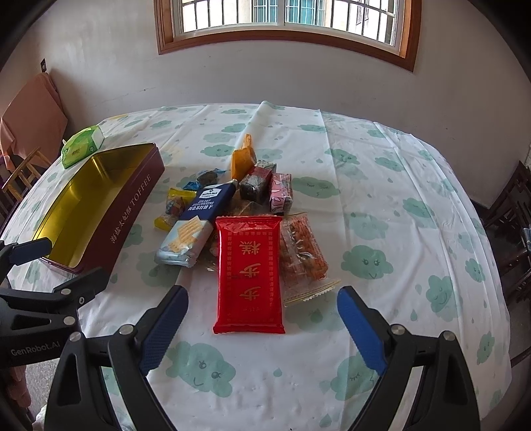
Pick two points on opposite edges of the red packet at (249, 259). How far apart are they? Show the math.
Real size ≈ 10.3 cm
Edges: (249, 216), (249, 331)
Size in pixels = 331 - 216 = 115 px
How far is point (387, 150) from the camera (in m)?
0.375
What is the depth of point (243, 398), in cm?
12.8
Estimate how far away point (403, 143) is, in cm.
41.3
